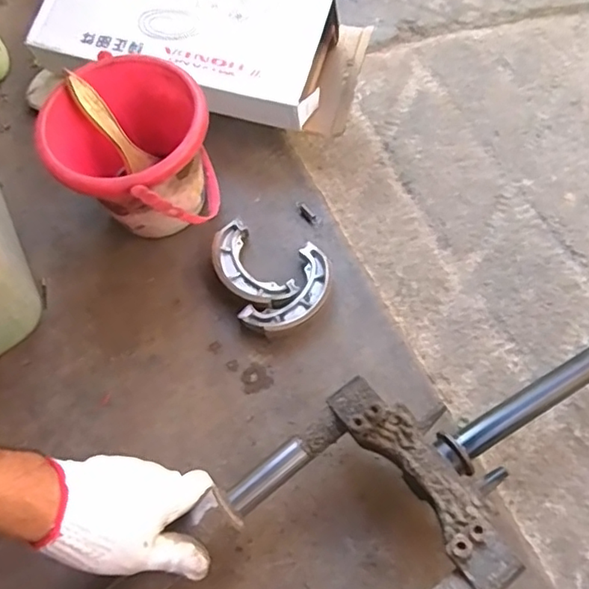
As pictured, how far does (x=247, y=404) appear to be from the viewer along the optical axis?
525 millimetres

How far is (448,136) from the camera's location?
0.68m

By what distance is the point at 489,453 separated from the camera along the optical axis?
0.51 m

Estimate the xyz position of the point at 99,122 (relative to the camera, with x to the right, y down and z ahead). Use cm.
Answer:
(-18.8, -16.5, 54.0)

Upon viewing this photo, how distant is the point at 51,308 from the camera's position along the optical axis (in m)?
0.58

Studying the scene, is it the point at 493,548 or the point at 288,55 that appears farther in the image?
the point at 288,55

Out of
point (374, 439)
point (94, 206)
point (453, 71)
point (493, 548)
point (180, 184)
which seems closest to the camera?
point (493, 548)

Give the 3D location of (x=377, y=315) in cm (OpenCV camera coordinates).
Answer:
(8.2, 2.0, 55.8)

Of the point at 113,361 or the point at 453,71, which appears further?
the point at 453,71

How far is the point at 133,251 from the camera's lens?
0.60 m

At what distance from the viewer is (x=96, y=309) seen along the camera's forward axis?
0.58 m

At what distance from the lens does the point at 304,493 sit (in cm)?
49.0

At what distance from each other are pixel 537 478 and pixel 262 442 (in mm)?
248

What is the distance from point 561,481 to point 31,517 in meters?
0.43

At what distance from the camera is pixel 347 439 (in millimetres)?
504

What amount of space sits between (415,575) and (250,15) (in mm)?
570

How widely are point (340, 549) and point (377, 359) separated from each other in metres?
0.17

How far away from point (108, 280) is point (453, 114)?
460mm

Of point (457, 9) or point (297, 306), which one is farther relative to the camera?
point (457, 9)

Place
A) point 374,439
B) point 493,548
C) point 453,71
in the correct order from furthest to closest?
1. point 453,71
2. point 374,439
3. point 493,548

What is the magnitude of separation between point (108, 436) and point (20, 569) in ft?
0.41

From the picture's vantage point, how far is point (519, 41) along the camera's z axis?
0.79 m

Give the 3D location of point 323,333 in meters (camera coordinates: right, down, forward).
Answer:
(0.028, 0.039, 0.550)
